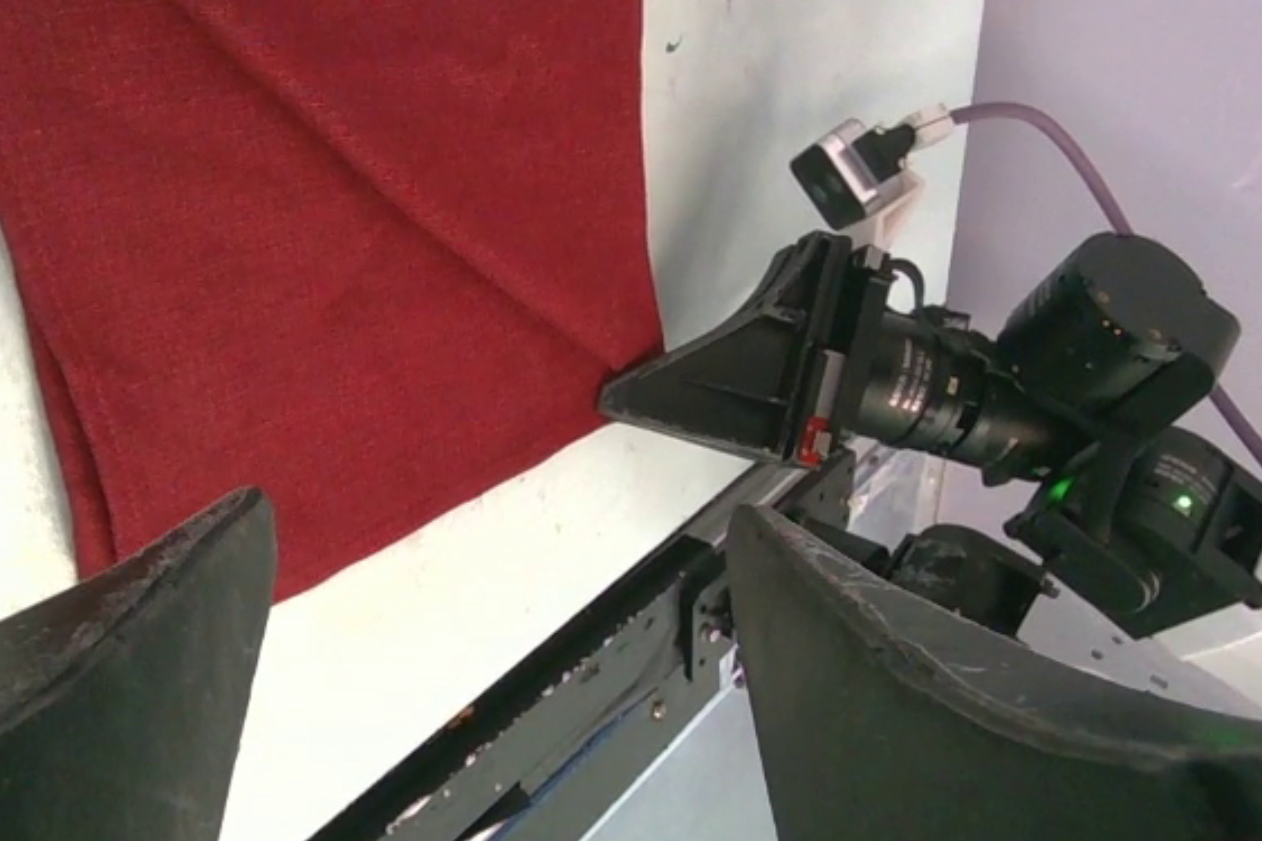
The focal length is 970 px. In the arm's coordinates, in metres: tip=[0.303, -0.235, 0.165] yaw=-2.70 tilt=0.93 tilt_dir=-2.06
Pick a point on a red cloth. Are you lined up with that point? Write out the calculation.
Red cloth: pixel (290, 66)
Going straight down, the gripper lands at: (70, 333)
Gap right in the picture ≈ 0.072 m
Gap up in the picture ≈ 0.062 m
Picture right, in the arm's axes = (cos(yaw), sin(yaw)) = (cos(-2.70), sin(-2.70)) = (-0.904, -0.427)
Picture up, in the arm's axes = (-sin(yaw), cos(yaw)) = (0.427, -0.904)
Move = gap right · picture right + gap up · picture up = 0.072 · (-0.904, -0.427) + 0.062 · (0.427, -0.904) = (-0.039, -0.087) m
Target = tip + move = (0.303, -0.235) + (-0.039, -0.087) = (0.264, -0.322) m
Length of the move = √((-0.039)² + (-0.087)²) = 0.095 m
Lined up (within 0.02 m)? 0.095 ≥ 0.02, so no
